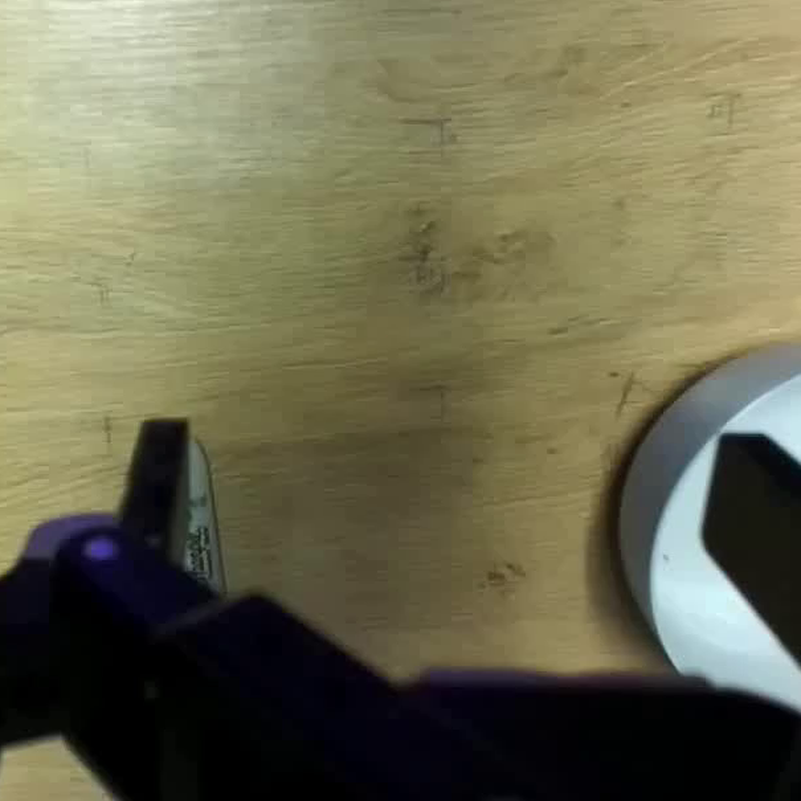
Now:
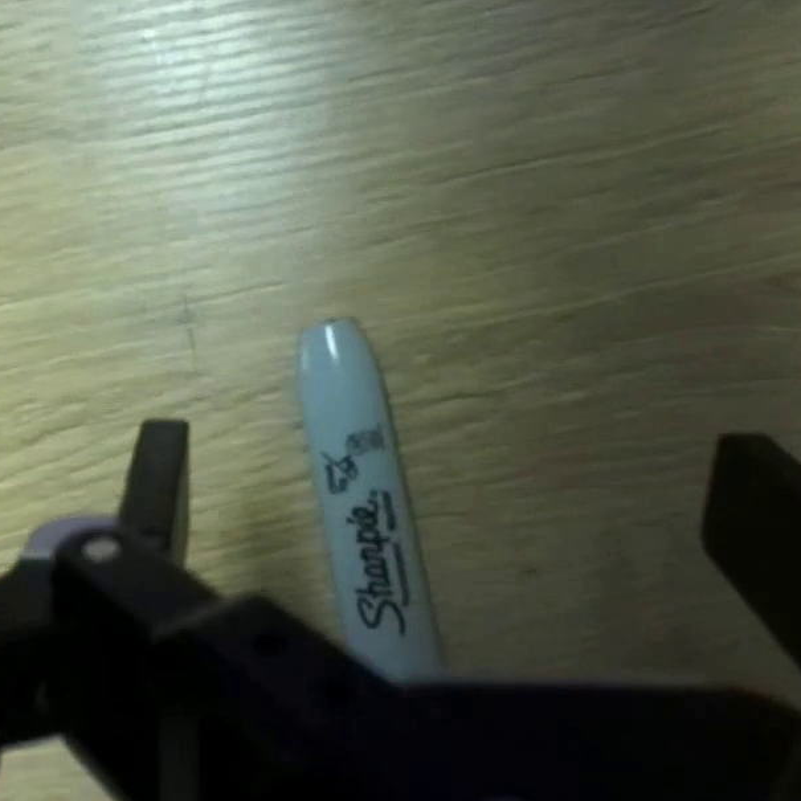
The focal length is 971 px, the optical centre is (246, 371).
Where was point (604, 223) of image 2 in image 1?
[326, 399]
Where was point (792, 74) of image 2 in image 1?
[423, 337]
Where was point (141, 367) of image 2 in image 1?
[80, 451]
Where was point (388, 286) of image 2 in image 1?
[215, 420]
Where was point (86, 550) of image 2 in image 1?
on the gripper
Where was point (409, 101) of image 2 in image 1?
[234, 330]
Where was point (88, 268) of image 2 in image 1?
[54, 398]
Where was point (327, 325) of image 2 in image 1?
hidden
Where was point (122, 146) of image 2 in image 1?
[78, 337]
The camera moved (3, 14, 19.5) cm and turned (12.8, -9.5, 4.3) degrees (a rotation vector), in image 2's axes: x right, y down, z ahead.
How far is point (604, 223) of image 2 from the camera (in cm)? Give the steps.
Match in image 1: (326, 399)
Lens distortion: small
Corrected for the turn = (326, 399) rotated by (-12.8, 9.5, -4.3) degrees = (508, 613)
Disparity in y = 613 − 223 = 390 px
Pixels from centre = 613 − 371 = 242 px
Depth = (focal length × move down − pixels from centre × move ahead) ÷ disparity = (971 × 14 − 242 × 19.5) ÷ 390 = (13594 − 4719) ÷ 390 = 8875 ÷ 390 = 22.8 cm
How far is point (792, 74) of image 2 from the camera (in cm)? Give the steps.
Match in image 1: (423, 337)
Lens distortion: small
Corrected for the turn = (423, 337) rotated by (-12.8, 9.5, -4.3) degrees = (606, 539)
Disparity in y = 539 − 74 = 465 px
Pixels from centre = 539 − 371 = 168 px
Depth = (focal length × move down − pixels from centre × move ahead) ÷ disparity = (971 × 14 − 168 × 19.5) ÷ 465 = (13594 − 3276) ÷ 465 = 10318 ÷ 465 = 22.2 cm
